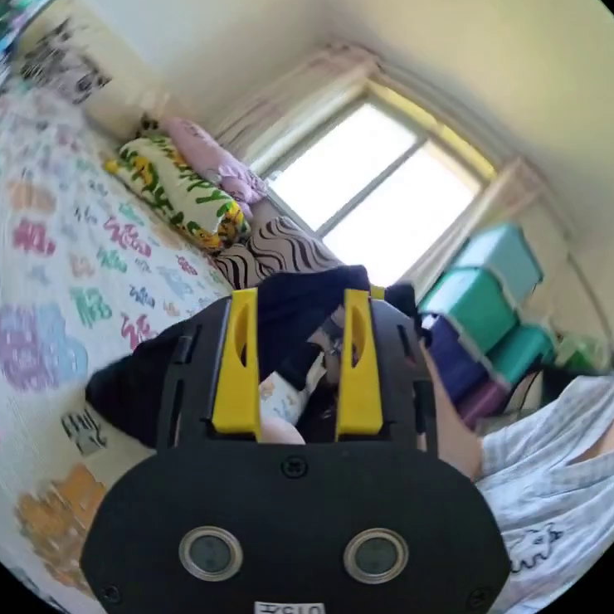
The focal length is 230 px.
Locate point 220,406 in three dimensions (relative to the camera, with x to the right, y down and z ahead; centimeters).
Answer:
(-2.7, 3.2, 6.8)

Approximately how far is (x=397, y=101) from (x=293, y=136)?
111.4cm

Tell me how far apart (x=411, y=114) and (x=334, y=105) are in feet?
2.471

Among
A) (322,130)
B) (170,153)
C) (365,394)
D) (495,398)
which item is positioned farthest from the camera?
(322,130)

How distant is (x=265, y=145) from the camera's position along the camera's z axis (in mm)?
1592

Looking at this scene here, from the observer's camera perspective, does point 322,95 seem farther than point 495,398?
Yes

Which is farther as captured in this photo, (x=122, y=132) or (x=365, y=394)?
(x=122, y=132)

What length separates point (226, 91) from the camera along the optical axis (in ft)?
5.073

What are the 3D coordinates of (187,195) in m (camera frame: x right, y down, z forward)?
(-0.637, -0.583, 1.055)

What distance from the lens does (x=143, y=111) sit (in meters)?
1.091

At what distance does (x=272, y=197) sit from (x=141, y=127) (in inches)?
49.00

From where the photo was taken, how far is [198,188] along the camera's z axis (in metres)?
1.078

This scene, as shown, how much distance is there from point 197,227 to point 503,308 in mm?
1597

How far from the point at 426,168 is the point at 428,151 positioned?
0.203 meters

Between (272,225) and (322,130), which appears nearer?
(272,225)

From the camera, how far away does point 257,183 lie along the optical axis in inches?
57.07

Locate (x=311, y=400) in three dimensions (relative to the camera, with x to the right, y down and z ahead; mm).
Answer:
(22, 436, 1051)

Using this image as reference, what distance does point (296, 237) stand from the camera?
4.563ft

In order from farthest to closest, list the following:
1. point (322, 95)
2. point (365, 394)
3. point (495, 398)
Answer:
point (322, 95), point (495, 398), point (365, 394)

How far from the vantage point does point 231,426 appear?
64 mm

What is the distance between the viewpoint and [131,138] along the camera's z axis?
116.2cm

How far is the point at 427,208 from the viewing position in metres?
1.701

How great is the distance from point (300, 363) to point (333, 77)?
2360mm
